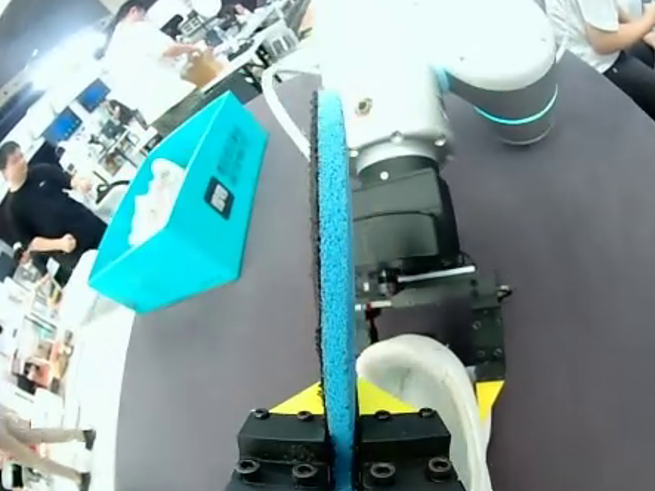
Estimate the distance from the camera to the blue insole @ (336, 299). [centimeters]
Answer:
Around 7 cm
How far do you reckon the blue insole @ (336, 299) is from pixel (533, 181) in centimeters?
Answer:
Around 32 cm
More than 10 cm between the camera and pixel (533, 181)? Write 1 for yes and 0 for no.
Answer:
1
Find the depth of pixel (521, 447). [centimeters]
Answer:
Around 17 cm
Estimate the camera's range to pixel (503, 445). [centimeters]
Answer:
Around 18 cm
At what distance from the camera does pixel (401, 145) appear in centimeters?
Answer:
Around 20 cm
